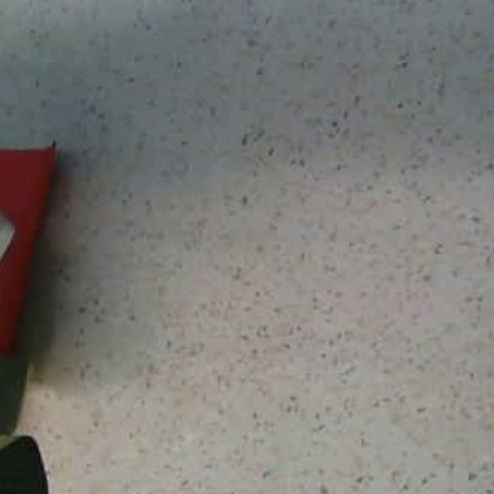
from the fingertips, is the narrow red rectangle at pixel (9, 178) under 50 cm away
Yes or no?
yes
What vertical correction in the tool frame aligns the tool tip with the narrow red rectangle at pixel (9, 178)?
down 3.8 cm
